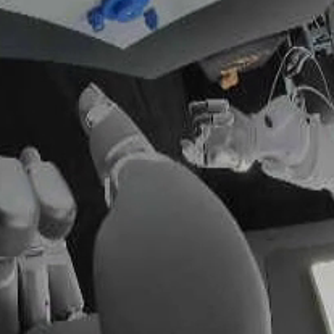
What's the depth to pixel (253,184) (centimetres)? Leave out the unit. 287
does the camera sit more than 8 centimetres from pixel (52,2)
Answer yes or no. yes
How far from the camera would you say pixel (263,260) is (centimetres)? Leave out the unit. 237
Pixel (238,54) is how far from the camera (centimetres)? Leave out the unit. 147
